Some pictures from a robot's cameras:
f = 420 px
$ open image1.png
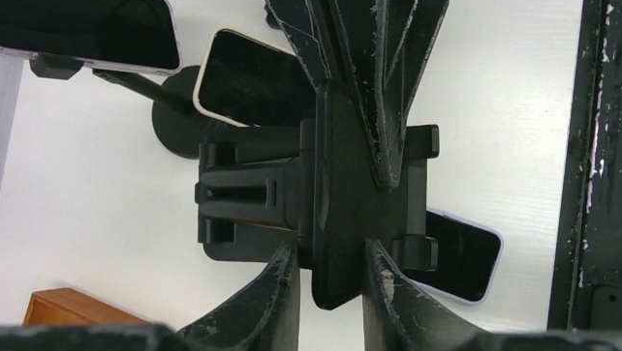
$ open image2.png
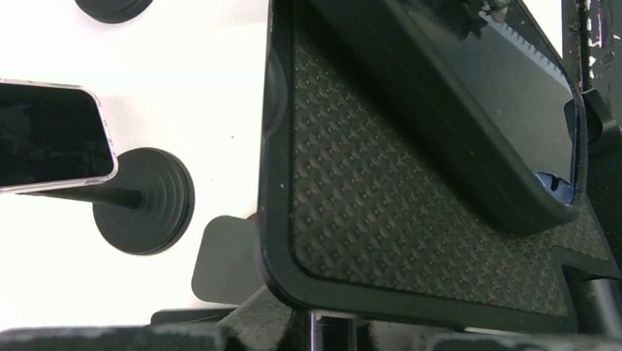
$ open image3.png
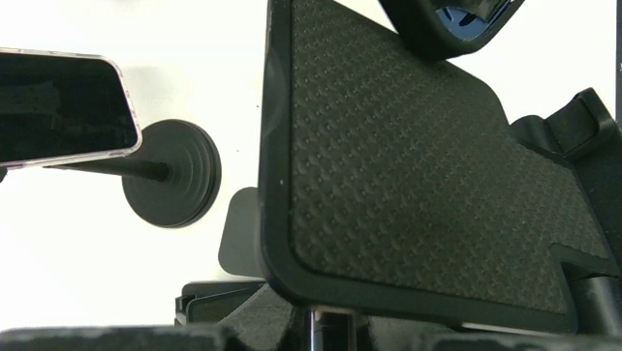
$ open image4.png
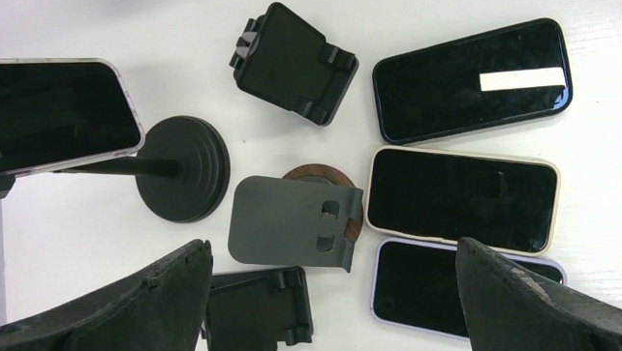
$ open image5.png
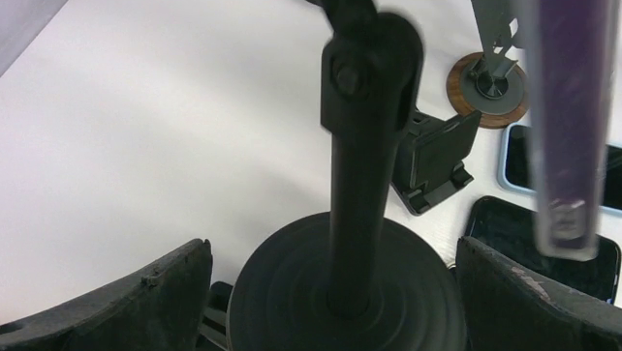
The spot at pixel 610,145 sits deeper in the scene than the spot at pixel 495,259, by 0.31 m.
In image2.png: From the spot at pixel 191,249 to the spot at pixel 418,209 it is 0.39 m.
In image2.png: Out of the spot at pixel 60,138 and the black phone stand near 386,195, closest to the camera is the black phone stand near 386,195.
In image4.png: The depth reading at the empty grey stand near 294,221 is 0.33 m.
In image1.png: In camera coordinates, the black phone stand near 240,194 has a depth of 0.17 m.
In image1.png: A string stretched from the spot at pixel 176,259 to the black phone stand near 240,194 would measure 0.36 m.
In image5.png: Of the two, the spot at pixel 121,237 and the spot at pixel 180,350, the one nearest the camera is the spot at pixel 180,350.
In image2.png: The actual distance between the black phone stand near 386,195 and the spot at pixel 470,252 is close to 0.02 m.
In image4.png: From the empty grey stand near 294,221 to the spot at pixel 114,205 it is 0.27 m.
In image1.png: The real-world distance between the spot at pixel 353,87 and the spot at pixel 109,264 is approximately 0.49 m.
